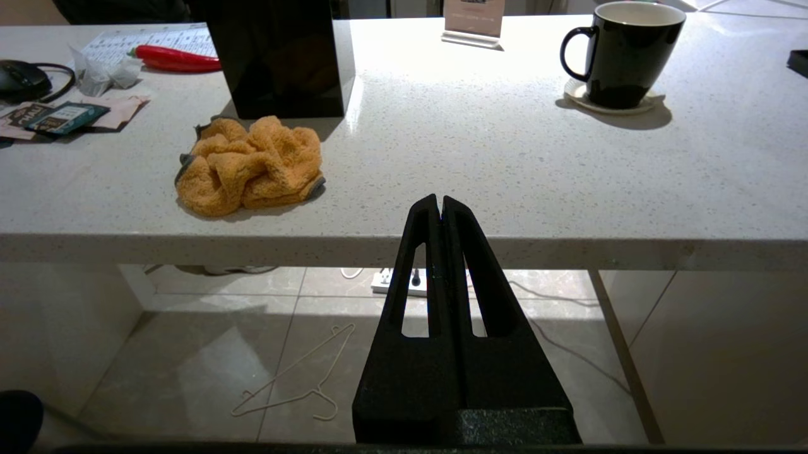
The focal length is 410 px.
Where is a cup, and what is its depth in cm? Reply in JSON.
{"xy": [622, 53], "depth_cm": 44.6}
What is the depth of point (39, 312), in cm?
106.3
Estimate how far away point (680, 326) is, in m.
1.008
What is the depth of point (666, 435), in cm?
107.4
